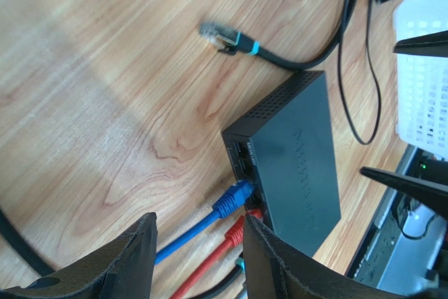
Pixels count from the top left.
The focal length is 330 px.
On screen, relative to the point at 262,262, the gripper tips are higher.
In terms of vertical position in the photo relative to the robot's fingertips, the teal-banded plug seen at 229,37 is further up.
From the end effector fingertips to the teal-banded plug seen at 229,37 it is 12.2 centimetres.
